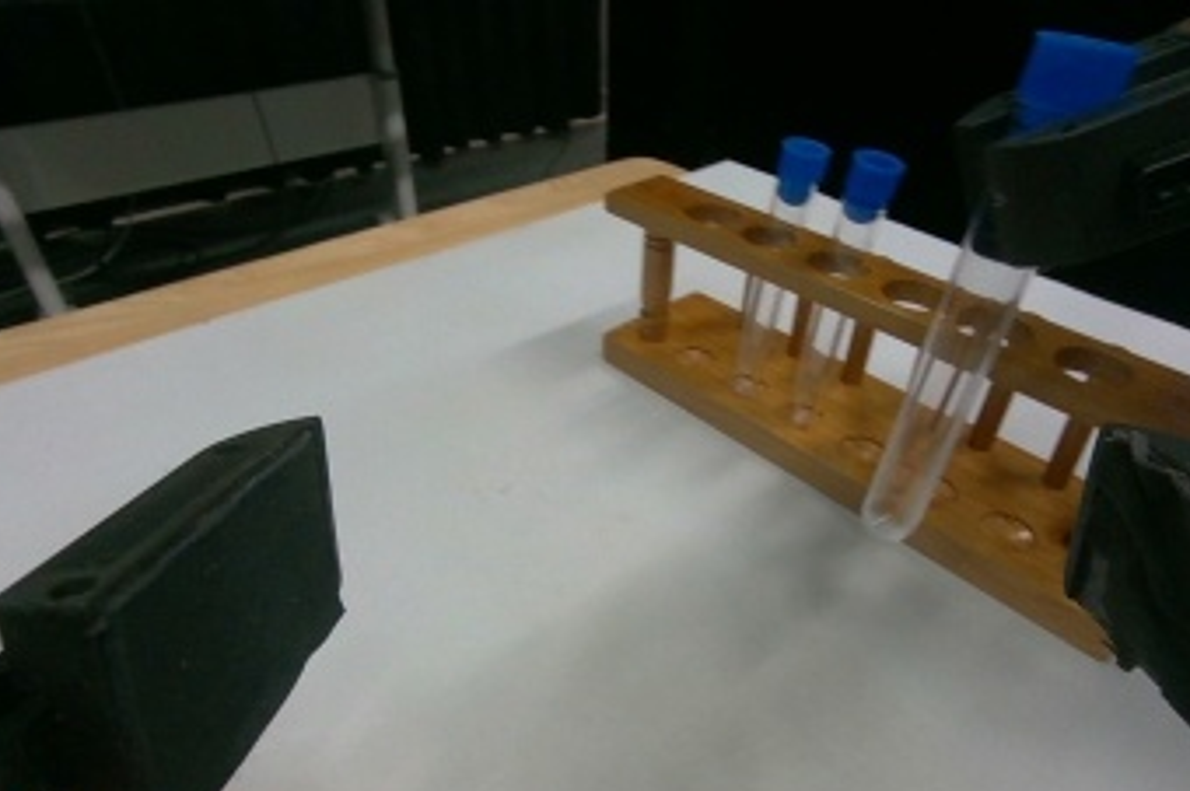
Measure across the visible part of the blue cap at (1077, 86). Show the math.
Actual size: about 1.6 cm
Endpoints: (1023, 75), (1119, 96)
Apparent size = sqrt((1119 - 1023)^2 + (96 - 75)^2) = 98 px
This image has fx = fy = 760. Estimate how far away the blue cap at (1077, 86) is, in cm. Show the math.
Depth = focal length * actual size / apparent size = 760 * 1.6 / 98 = 12.4 cm
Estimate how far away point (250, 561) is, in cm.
7.1
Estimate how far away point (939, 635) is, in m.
0.251
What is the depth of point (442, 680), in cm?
23.2
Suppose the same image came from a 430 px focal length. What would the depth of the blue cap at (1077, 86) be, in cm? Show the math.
Depth = focal length * actual size / apparent size = 430 * 1.6 / 98 = 7.0 cm
